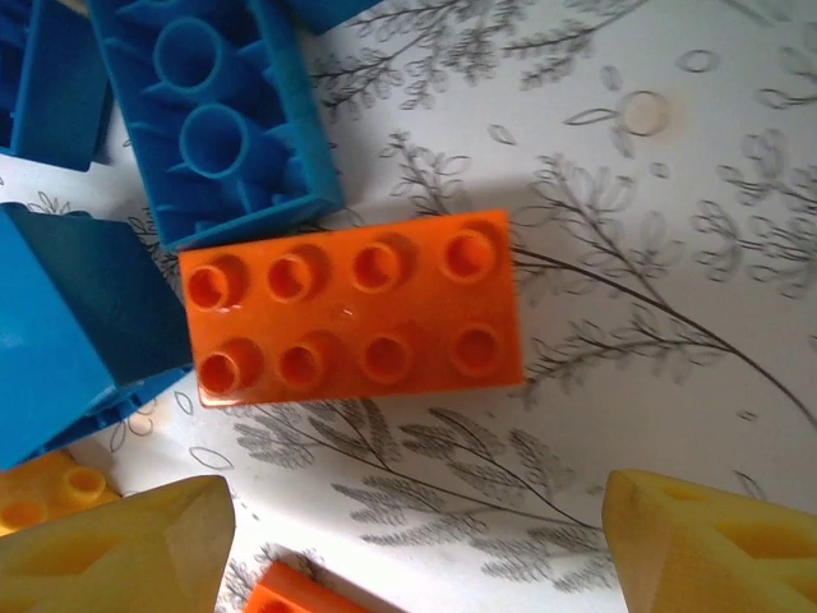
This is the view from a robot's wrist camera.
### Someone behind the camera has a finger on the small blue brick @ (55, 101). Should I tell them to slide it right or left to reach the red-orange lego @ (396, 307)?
Right

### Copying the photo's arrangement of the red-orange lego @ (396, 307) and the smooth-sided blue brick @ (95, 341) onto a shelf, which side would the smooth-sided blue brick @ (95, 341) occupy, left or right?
Left

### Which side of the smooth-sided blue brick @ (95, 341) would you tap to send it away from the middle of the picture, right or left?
Right

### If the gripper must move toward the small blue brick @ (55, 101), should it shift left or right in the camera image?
Left

